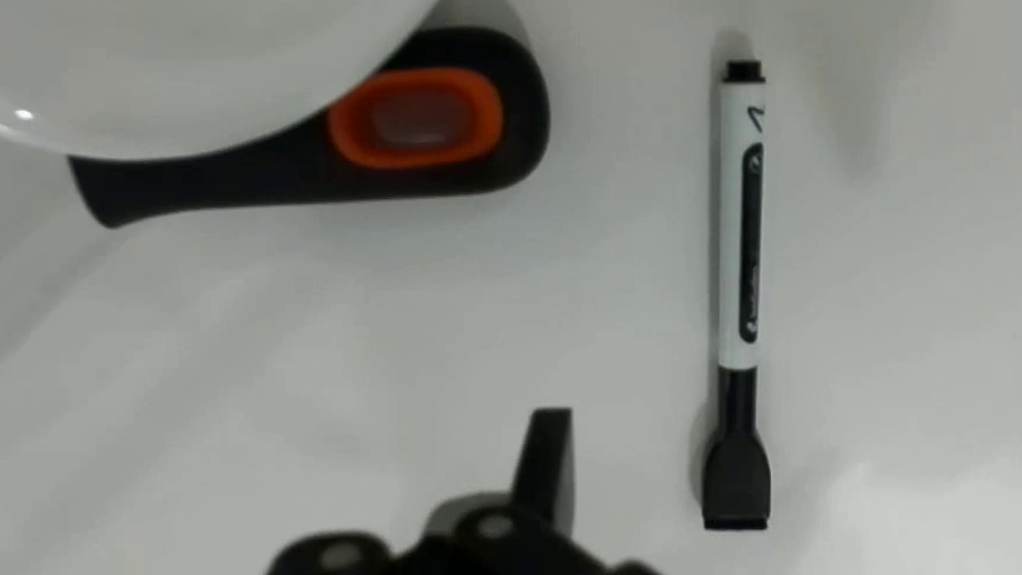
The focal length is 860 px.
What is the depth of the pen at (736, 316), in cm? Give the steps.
Actual size ≈ 12.1 cm
Opposite edges: (736, 61), (736, 528)
Size in the image = 528 − 61 = 467 px
Depth = focal length × actual size / size in the image = 860 × 12.1 / 467 = 22.3 cm
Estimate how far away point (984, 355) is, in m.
0.226
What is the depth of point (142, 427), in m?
0.238
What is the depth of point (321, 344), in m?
0.229
